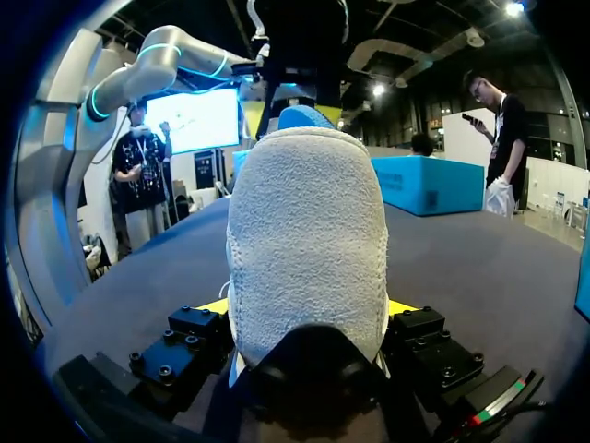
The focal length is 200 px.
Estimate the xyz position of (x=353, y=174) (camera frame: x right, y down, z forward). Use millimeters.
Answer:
(18, -21, 73)

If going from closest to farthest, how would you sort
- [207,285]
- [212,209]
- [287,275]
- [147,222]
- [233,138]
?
1. [287,275]
2. [207,285]
3. [212,209]
4. [147,222]
5. [233,138]

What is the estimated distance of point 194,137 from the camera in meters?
1.488

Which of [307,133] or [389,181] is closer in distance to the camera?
[307,133]

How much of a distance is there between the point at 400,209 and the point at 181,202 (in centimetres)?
362.2

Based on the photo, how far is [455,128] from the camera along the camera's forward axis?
363.2 centimetres

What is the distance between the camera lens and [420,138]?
1.267m

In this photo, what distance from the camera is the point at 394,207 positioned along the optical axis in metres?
0.500

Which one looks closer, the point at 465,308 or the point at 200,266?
the point at 465,308

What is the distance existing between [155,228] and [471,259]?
1.815 metres

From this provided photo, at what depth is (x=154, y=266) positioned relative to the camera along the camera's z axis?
0.231m

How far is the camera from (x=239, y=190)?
7.4cm

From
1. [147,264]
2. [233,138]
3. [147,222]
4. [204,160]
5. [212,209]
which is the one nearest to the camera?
[147,264]

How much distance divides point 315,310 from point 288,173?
51mm

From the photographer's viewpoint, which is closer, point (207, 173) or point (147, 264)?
point (147, 264)

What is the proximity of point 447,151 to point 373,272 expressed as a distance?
6114 millimetres

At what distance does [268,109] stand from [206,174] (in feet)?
16.549

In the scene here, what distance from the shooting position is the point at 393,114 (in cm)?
543.2

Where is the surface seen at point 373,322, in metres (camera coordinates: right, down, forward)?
(0.026, 0.037, 0.066)

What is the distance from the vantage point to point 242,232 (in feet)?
0.233

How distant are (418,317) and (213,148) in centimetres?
197.6

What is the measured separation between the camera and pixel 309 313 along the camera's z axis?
0.063 meters

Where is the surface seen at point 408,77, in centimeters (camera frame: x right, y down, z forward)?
(326.7, -483.7, 421.4)
